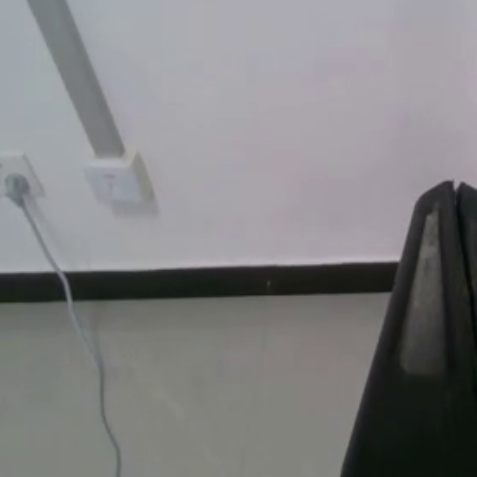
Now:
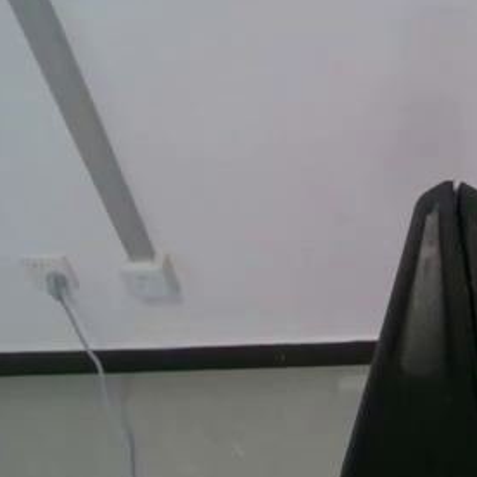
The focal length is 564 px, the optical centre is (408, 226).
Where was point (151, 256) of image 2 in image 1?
[120, 153]
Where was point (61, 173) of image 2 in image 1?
[16, 45]
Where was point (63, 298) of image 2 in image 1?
[25, 205]
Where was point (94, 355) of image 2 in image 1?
[64, 277]
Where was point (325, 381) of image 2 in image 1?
[312, 312]
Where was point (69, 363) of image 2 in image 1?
[36, 288]
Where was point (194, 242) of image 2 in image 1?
[167, 137]
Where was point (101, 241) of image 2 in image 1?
[64, 133]
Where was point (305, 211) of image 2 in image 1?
[287, 98]
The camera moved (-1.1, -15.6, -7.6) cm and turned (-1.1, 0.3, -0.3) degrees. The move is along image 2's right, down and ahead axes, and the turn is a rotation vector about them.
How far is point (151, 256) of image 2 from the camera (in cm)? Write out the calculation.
Match in image 1: (120, 153)
Lens distortion: small
With the camera's turn undone = (120, 153) rotated by (1.1, -0.3, 0.3) degrees = (116, 140)
Parallax in y = 140 - 256 = -116 px
Pixels from centre = 140 - 226 = -86 px
Depth = (focal length * move down - pixels from centre * move ahead) / parallax = (564 * (-15.6) - (-86) * (-7.6)) / (-116) = (-8798.4 - 653.6) / (-116) = -9452 / (-116) = 81.5 cm
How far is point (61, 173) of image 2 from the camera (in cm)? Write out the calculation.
Match in image 1: (16, 45)
Lens distortion: small
With the camera's turn undone = (16, 45) rotated by (1.1, -0.3, 0.3) degrees = (10, 30)
Parallax in y = 30 - 173 = -143 px
Pixels from centre = 30 - 226 = -196 px
Depth = (focal length * move down - pixels from centre * move ahead) / parallax = (564 * (-15.6) - (-196) * (-7.6)) / (-143) = (-8798.4 - 1489.6) / (-143) = -10288 / (-143) = 71.9 cm
